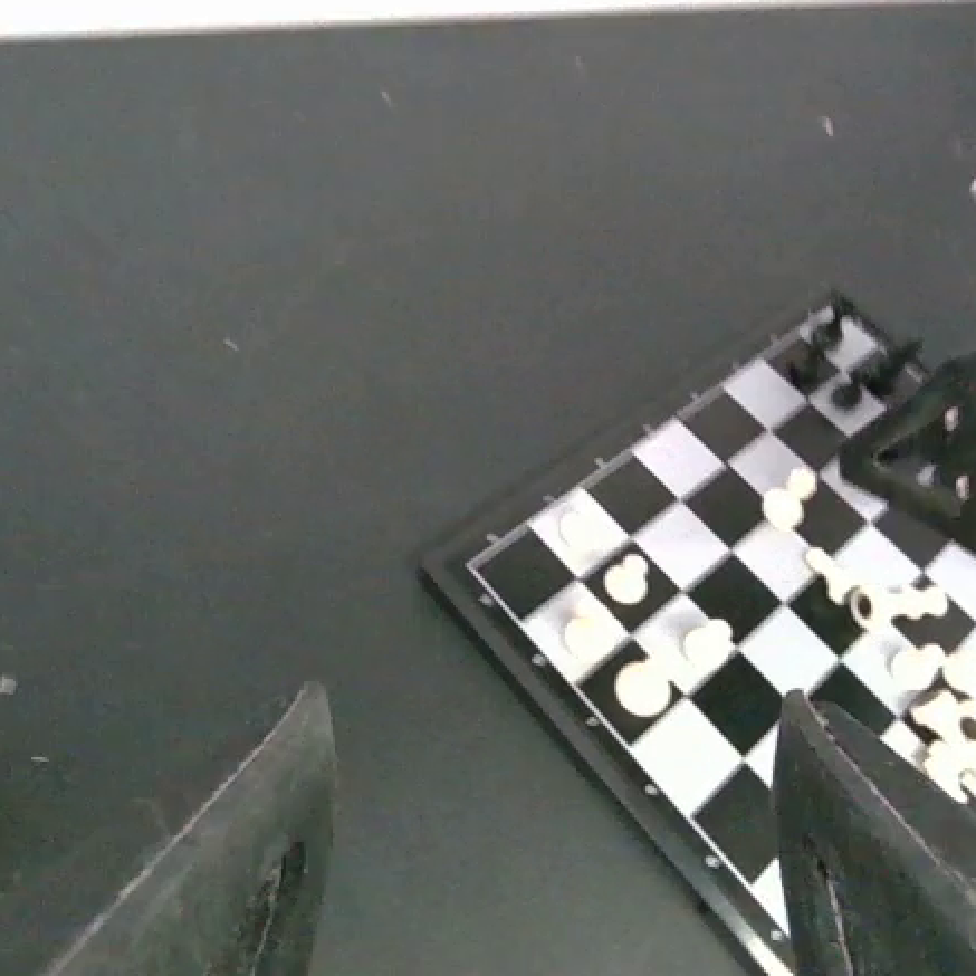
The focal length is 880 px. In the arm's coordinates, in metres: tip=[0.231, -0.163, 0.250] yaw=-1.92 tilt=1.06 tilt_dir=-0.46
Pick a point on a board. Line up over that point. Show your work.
Board: at (671, 485)
Where the gripper would land: (430, 945)
Error right in the image ~ 0.091 m
Error up in the image ~ 0.182 m
Image right, in the arm's axes = (cos(yaw), sin(yaw)) = (cos(-1.92), sin(-1.92)) = (-0.342, -0.940)
Image up, in the arm's axes = (-sin(yaw), cos(yaw)) = (0.940, -0.342)
Move = error right * image right + error up * image up = 0.091 * (-0.342, -0.940) + 0.182 * (0.940, -0.342) = (0.140, -0.148) m
New position = tip + move = (0.231, -0.163) + (0.140, -0.148) = (0.371, -0.311) m
Distance to move = sqrt(0.140**2 + (-0.148)**2) = 0.204 m
Already lined up (within 0.02 m)? 0.204 >= 0.02, so no
